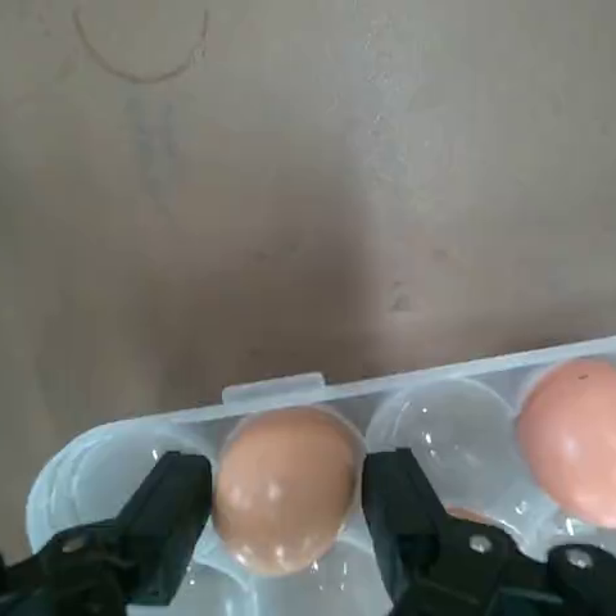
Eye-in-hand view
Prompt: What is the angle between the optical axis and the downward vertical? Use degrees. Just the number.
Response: 11

